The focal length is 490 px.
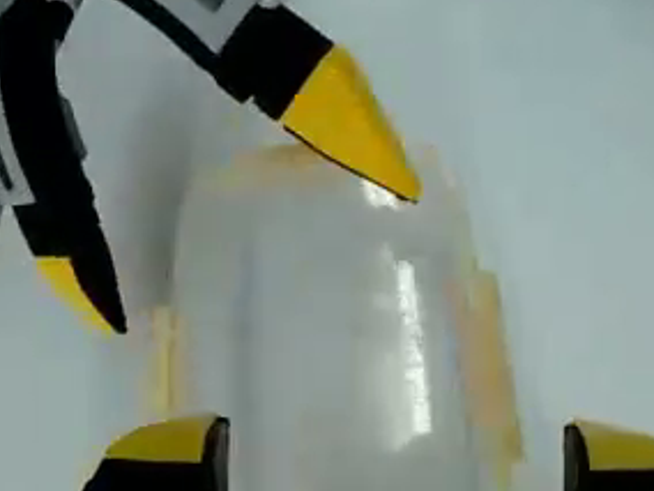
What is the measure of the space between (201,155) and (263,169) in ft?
0.15

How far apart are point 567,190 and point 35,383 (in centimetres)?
31.8

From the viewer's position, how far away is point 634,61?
258 millimetres

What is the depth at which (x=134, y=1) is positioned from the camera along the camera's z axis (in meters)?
0.11

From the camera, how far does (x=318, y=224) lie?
25.1cm

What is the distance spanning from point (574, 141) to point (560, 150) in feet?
0.04

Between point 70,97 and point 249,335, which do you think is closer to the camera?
point 249,335

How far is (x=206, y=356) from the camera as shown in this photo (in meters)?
0.23

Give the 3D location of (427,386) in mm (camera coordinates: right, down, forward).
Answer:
(43, 63, 206)

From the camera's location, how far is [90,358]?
0.799ft

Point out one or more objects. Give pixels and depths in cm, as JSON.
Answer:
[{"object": "container", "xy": [346, 390], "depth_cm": 21.2}]

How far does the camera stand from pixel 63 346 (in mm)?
250

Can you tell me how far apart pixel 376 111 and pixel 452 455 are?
14.8 centimetres

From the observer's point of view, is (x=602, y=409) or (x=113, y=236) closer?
(x=602, y=409)

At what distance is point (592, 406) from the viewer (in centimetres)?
18.5

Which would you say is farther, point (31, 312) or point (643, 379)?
point (31, 312)

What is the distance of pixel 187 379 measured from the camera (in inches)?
9.00

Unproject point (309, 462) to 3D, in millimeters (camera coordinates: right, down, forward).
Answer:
(-10, 96, 202)
